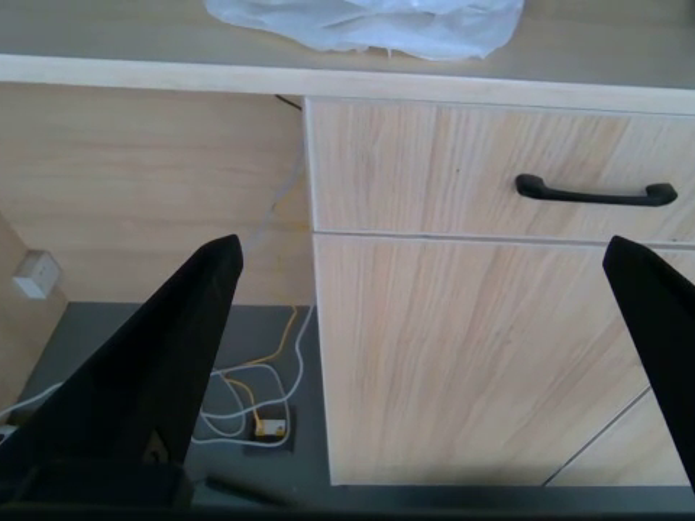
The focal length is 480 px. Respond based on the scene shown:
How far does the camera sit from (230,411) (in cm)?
116.6

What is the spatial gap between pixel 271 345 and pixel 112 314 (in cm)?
43.2

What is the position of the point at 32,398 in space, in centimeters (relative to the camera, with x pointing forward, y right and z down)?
(120.2, -72.9, 32.4)

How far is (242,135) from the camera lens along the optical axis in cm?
93.4

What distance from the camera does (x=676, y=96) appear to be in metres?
0.306

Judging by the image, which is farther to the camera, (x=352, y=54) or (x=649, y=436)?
(x=649, y=436)

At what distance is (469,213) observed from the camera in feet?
1.302

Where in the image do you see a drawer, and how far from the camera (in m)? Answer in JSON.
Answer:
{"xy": [422, 159], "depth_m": 0.358}

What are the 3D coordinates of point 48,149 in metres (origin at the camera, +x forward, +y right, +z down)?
(0.991, -0.567, -0.211)

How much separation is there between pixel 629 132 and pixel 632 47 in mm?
65

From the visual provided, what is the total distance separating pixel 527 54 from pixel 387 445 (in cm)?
66.6

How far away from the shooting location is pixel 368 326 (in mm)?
530

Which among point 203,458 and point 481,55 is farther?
point 203,458

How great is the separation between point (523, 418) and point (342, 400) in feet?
0.926

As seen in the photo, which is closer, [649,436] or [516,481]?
[649,436]

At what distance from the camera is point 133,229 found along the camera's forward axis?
114.4 cm

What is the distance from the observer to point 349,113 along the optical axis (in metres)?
0.330

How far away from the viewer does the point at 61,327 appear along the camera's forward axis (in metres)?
1.316
